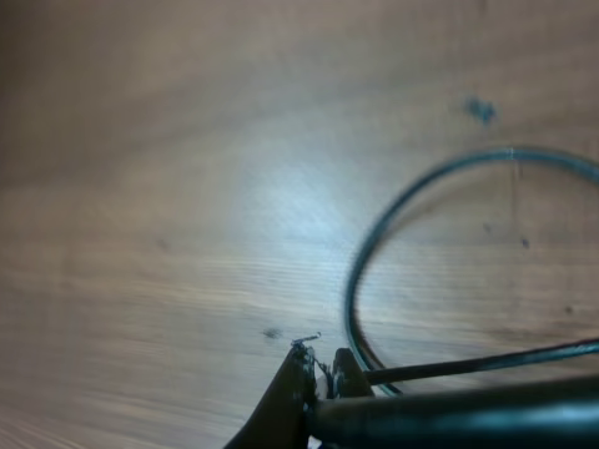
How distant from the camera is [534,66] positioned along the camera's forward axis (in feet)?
0.649

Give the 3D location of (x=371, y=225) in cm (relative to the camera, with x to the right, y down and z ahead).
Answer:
(4.2, 0.0, 23.2)

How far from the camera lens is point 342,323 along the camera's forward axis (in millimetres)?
232

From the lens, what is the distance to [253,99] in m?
0.294

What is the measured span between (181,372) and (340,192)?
6.69 inches

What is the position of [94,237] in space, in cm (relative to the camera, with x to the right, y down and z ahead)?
(-18.0, 1.2, 36.6)

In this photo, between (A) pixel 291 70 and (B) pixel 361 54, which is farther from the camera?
(A) pixel 291 70

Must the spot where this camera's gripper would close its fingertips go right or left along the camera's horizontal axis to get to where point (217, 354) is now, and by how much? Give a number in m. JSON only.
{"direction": "left", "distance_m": 0.060}

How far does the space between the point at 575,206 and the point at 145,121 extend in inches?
12.76

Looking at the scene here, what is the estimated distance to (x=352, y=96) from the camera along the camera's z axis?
25.2 cm

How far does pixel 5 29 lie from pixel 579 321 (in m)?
0.675

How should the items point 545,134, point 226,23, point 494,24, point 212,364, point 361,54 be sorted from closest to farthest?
point 545,134 → point 494,24 → point 361,54 → point 212,364 → point 226,23

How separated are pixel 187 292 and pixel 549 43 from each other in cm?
27.1

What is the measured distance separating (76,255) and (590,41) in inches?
16.09

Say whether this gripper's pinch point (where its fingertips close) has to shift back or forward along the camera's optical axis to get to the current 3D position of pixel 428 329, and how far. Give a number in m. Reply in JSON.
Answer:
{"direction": "forward", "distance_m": 0.112}

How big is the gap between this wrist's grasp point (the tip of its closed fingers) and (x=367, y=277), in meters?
0.138

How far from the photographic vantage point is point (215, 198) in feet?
0.980

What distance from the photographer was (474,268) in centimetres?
19.9

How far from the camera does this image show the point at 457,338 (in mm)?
199

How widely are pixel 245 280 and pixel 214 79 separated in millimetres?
160

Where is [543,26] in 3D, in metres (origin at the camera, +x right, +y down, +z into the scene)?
(0.125, -0.101, 0.199)

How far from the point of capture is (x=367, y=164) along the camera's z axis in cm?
23.9

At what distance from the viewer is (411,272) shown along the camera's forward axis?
0.708 feet

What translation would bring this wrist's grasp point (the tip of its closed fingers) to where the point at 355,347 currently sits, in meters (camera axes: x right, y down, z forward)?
(0.027, 0.035, 0.131)

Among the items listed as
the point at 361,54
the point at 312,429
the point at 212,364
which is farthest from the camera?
the point at 212,364

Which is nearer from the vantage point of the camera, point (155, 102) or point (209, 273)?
point (209, 273)

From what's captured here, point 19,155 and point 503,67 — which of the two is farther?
point 19,155
